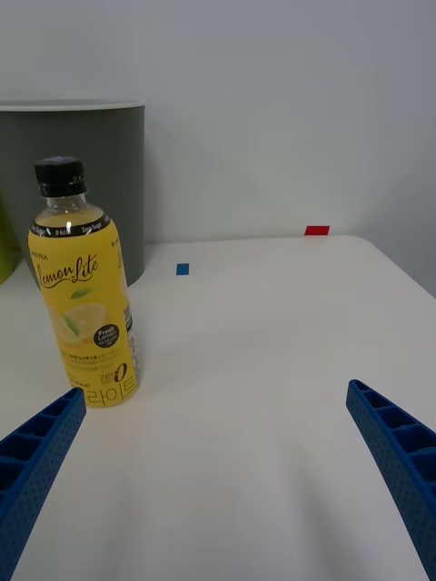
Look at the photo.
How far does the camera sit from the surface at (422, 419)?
30 centimeters.
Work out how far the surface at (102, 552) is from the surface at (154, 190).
49 centimeters.
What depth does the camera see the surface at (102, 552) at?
22 centimeters.
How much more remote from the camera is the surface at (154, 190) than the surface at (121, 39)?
11 centimeters.
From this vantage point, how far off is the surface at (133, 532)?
23 centimeters.
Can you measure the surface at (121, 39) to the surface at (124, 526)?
55 centimeters.
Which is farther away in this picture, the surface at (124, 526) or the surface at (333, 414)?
The surface at (333, 414).
